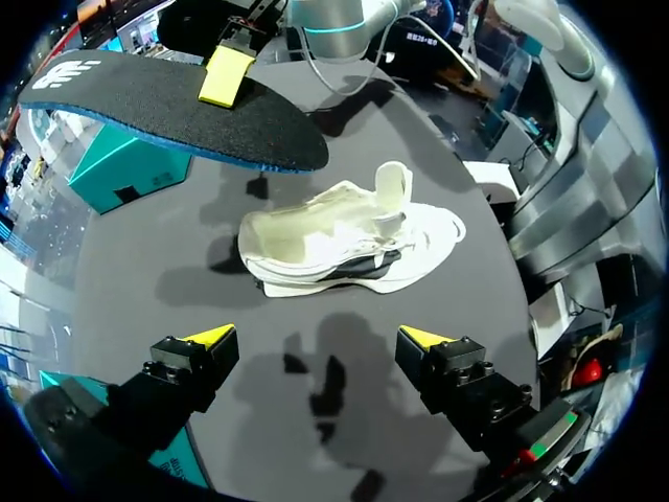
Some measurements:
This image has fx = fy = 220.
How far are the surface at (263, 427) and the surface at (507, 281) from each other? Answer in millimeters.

459 millimeters

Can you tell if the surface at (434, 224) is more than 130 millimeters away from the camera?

yes

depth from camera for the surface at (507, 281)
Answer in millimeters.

I'd estimate 302 millimeters.

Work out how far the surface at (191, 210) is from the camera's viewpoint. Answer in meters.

I'd say 0.342 meters.

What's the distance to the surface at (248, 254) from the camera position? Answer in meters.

It's about 0.218 meters away.

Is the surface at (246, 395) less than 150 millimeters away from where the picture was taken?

no

